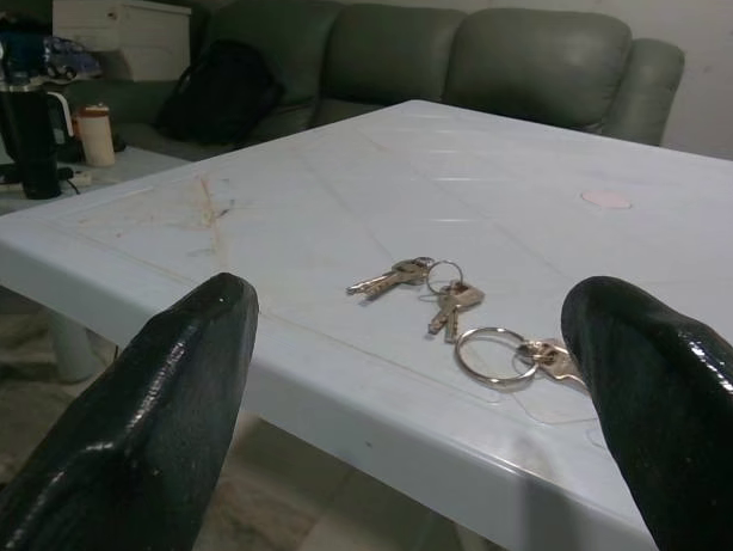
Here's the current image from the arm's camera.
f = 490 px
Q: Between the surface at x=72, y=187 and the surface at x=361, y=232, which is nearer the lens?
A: the surface at x=361, y=232
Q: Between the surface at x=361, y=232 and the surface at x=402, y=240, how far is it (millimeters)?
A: 33 mm
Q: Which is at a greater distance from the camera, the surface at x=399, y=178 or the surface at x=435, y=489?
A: the surface at x=399, y=178
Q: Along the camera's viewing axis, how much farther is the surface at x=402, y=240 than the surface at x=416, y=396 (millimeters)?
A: 145 mm
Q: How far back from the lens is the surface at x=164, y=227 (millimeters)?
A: 349 mm
